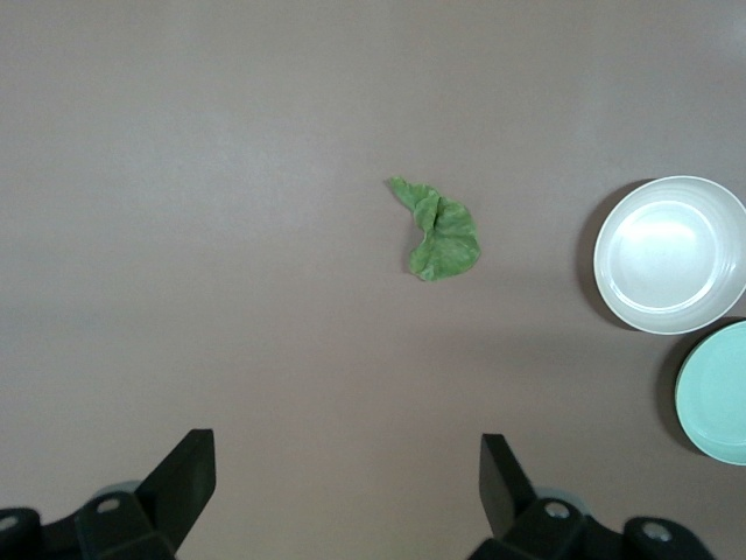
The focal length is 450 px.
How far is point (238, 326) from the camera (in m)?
0.603
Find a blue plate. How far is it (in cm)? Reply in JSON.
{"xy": [711, 385], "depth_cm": 59.6}
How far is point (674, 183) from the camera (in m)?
0.548
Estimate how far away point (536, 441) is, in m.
0.618
